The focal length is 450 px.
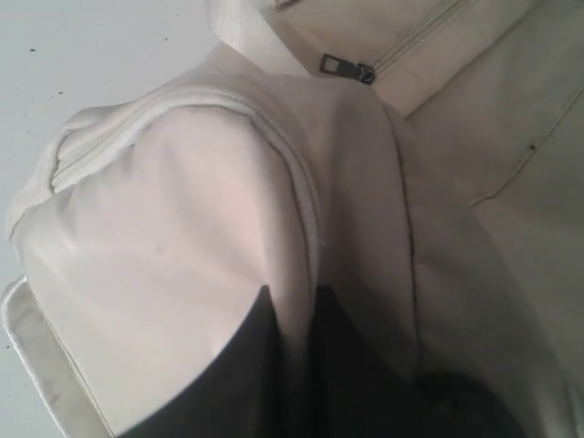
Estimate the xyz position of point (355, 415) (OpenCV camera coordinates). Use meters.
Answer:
(0.009, 0.031, 0.064)

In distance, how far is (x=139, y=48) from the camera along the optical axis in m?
0.352

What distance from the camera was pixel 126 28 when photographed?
360mm

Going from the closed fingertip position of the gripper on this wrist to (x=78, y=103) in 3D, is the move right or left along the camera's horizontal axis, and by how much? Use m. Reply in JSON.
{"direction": "left", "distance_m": 0.163}

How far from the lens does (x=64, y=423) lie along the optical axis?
268 millimetres

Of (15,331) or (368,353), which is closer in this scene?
(368,353)

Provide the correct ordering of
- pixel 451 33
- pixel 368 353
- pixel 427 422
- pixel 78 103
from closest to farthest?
pixel 427 422
pixel 368 353
pixel 451 33
pixel 78 103

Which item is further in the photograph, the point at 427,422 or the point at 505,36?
the point at 505,36

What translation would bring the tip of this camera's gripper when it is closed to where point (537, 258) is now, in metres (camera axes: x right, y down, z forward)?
(0.138, 0.002, 0.136)

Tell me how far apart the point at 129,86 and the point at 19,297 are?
16.5 cm

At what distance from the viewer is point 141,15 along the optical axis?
361 mm

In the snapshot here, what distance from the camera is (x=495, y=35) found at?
0.893 feet

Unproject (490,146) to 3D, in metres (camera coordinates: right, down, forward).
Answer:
(0.121, -0.032, 0.274)

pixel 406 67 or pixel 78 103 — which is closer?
pixel 406 67

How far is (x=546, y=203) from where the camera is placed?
0.264 m

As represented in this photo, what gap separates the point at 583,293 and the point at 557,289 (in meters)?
0.013

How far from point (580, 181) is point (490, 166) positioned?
0.165ft

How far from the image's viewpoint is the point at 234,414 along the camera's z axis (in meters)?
0.064

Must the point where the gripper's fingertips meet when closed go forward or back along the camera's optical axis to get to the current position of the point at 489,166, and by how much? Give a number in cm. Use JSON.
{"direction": "forward", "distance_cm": 15.2}

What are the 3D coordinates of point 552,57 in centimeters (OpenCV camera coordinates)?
(15.8, -8.5, 27.3)

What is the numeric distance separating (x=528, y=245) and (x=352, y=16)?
6.73 inches

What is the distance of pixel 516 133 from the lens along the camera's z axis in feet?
0.898

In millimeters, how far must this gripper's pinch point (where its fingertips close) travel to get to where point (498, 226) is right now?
187

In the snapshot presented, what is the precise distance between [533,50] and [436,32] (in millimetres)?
60

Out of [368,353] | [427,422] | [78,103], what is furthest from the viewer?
[78,103]

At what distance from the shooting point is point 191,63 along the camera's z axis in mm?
338

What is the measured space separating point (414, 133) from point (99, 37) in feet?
0.851
